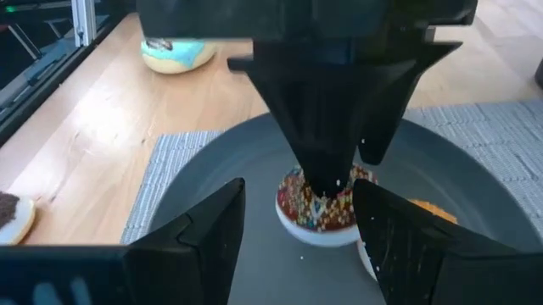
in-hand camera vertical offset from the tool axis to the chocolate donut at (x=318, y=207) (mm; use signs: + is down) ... 8
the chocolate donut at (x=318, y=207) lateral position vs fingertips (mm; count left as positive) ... -9
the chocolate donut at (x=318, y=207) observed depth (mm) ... 120
